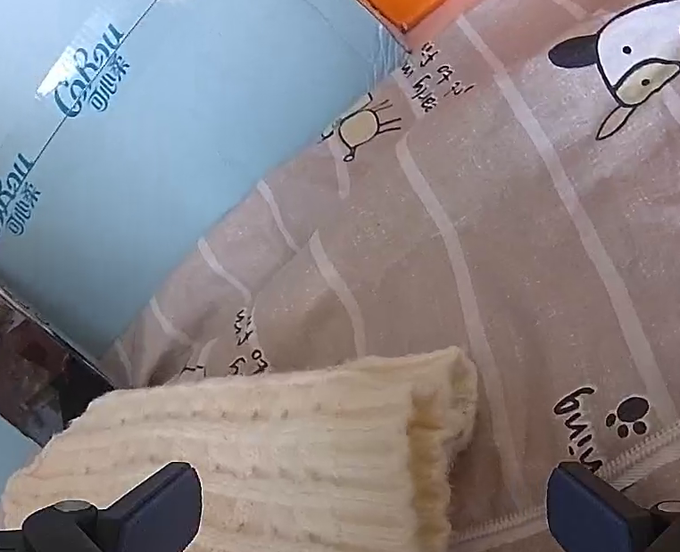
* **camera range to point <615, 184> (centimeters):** 19
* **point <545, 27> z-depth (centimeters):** 30
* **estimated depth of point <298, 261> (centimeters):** 27
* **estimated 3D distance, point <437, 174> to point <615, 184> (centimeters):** 7
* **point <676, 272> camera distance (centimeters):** 16
